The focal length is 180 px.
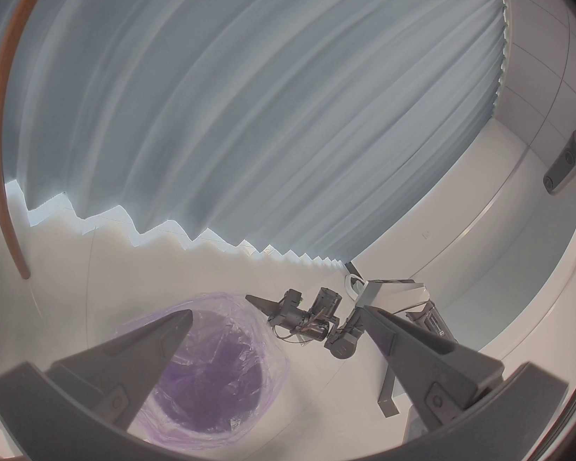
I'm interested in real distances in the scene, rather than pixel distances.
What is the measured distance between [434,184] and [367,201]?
48.42 inches

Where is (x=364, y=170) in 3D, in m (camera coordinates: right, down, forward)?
(0.394, -0.300, 0.866)

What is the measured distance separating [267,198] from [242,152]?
9.41 inches

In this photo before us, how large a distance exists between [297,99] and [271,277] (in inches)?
31.72

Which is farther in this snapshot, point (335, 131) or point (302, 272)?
point (302, 272)

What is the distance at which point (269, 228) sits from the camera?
0.895m

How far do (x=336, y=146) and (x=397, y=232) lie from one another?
160.6 cm

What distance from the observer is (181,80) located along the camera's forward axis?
0.292 meters

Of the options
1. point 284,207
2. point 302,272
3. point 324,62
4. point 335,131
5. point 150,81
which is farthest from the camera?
point 302,272

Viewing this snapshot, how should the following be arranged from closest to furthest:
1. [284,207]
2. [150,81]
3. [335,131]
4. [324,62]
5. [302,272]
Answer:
1. [150,81]
2. [324,62]
3. [335,131]
4. [284,207]
5. [302,272]

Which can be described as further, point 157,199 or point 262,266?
point 262,266

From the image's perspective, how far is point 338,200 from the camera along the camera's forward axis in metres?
0.969

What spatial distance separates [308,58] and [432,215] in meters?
2.012

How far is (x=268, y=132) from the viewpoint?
0.497 metres

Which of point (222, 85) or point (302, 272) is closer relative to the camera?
point (222, 85)

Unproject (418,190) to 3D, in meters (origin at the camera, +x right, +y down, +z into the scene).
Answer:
(1.214, -0.357, 1.470)

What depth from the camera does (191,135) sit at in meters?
0.378

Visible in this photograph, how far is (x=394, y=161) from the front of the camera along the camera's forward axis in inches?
36.12

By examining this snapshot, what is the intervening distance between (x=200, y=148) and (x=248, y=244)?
58.9cm

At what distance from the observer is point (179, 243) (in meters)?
0.632

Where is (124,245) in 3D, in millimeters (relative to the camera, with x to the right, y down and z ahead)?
(-515, 52, 443)

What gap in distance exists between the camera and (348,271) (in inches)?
81.80

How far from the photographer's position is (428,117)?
0.747 meters
